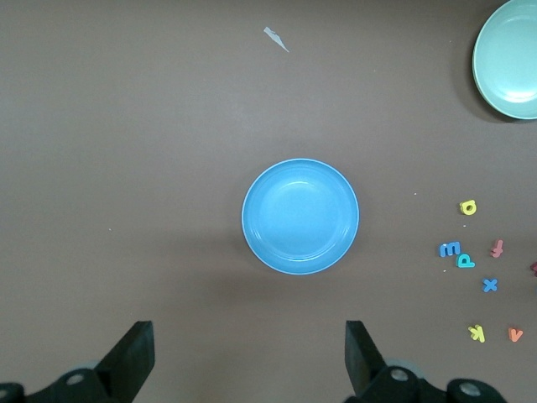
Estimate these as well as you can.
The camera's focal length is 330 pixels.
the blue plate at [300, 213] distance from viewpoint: 56.3 cm
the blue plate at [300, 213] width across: 19.7 cm
